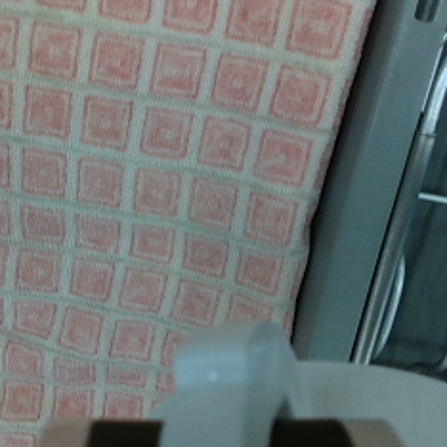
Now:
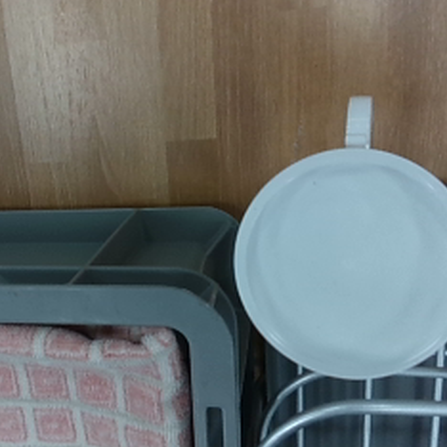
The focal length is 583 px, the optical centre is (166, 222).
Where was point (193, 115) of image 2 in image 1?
out of view
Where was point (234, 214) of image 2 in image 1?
out of view
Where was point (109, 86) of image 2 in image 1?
out of view
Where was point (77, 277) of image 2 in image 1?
out of view
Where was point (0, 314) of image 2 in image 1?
out of view
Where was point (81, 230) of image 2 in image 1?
out of view
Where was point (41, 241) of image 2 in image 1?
out of view
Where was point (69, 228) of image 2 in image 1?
out of view
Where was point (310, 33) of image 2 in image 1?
out of view
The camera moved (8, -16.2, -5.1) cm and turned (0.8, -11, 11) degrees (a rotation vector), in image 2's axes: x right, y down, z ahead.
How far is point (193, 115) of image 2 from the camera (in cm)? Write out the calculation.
Match in image 1: out of view, so can't triangulate
Estimated depth: about 30.0 cm
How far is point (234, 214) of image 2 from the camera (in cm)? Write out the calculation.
Match in image 1: out of view, so can't triangulate
Estimated depth: about 31.1 cm
